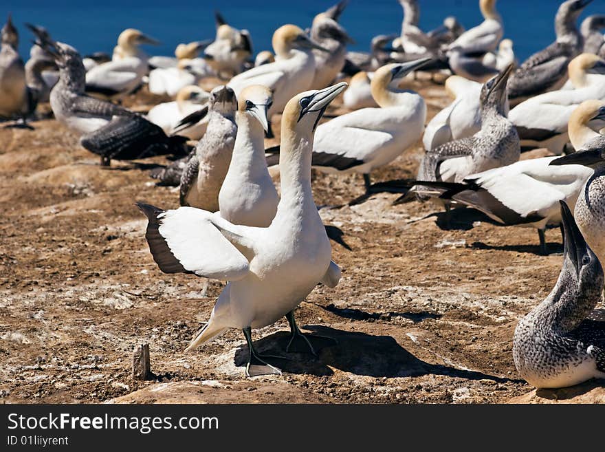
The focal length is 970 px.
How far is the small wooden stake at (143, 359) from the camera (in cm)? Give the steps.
Opposite edges: (141, 344), (142, 380)
Physical span ≈ 21.2 cm
Span in pixels = sqrt((142 - 141)^2 + (380 - 344)^2) = 36 px
Depth = focal length * physical span / span in pixels = 970 * 21.2 / 36 = 571.2 cm
